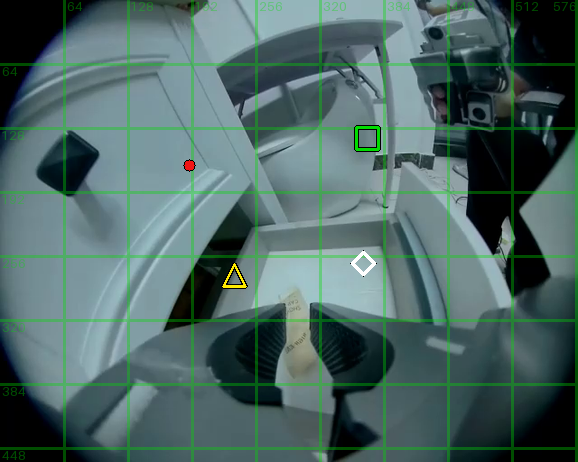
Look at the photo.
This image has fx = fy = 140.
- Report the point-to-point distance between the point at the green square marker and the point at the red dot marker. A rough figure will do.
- I get 61 centimetres.
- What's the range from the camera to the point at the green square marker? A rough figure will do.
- It's about 44 centimetres away.
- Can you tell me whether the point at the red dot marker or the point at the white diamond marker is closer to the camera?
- Pretty sure it's the point at the red dot marker.
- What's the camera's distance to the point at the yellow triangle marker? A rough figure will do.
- The camera is 18 centimetres from the point at the yellow triangle marker.
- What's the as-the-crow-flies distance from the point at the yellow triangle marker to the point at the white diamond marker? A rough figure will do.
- Straight line: 19 centimetres.
